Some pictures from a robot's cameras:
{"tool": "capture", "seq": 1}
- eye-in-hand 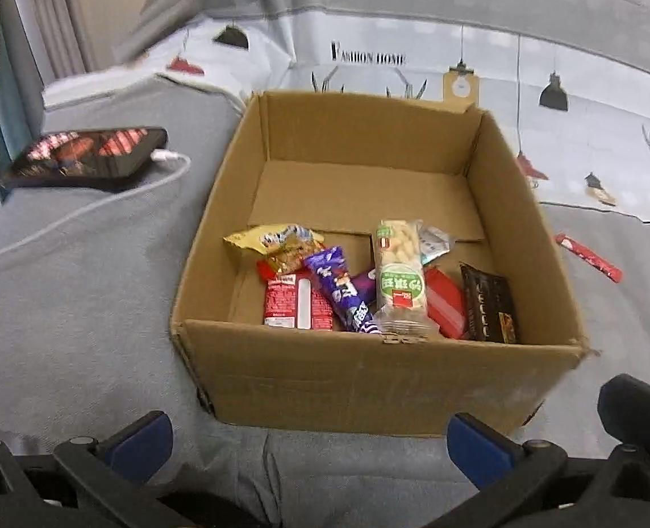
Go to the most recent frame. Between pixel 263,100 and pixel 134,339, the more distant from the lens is pixel 263,100.
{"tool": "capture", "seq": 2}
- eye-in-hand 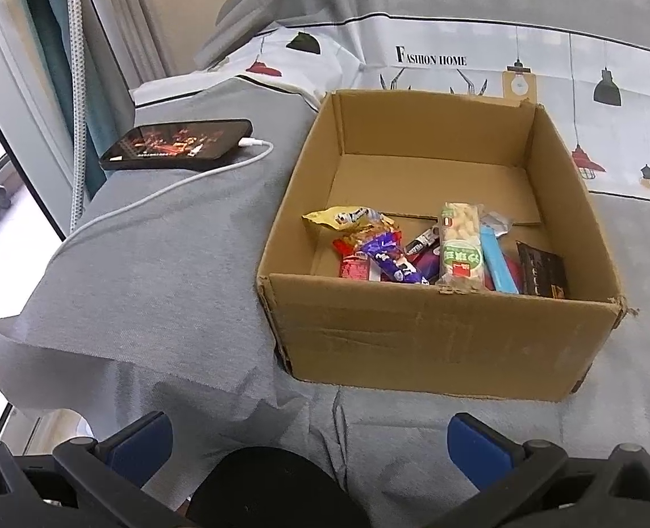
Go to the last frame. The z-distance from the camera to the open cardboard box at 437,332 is 31 cm.
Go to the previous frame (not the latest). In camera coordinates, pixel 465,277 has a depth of 39 cm.
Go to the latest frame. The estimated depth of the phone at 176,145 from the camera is 39 cm.
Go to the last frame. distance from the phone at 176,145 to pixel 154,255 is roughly 14 cm
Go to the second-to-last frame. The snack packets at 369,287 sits 39 cm from the camera.
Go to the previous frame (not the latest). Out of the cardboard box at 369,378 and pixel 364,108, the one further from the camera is pixel 364,108.
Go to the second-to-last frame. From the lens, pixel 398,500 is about 29 cm away.
